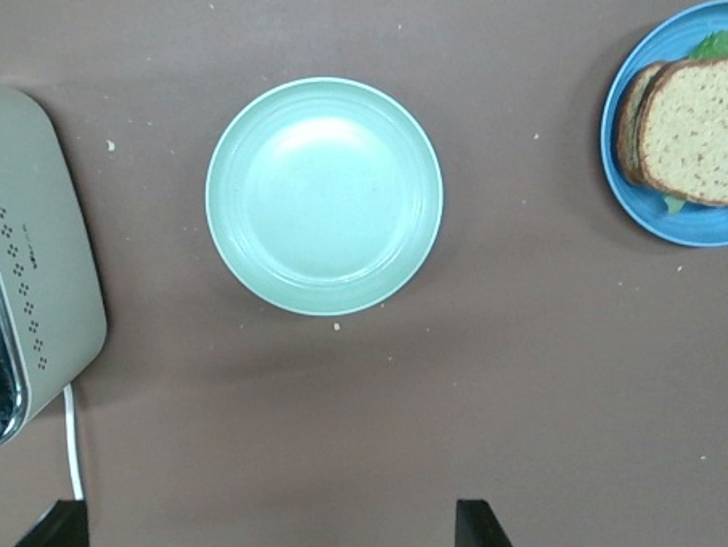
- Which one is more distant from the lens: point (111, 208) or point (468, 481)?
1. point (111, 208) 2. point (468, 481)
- 2
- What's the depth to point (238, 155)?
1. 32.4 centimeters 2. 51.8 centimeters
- 2
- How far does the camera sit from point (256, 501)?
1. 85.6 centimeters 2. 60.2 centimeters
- 2
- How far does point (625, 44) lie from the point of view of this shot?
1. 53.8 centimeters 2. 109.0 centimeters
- 1
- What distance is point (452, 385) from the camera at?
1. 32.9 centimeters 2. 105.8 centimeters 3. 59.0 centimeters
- 3
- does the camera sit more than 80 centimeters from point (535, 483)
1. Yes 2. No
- 2
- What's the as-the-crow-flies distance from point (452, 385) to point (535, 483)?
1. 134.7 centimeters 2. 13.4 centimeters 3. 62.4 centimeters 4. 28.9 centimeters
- 2
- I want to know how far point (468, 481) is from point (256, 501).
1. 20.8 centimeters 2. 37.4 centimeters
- 1
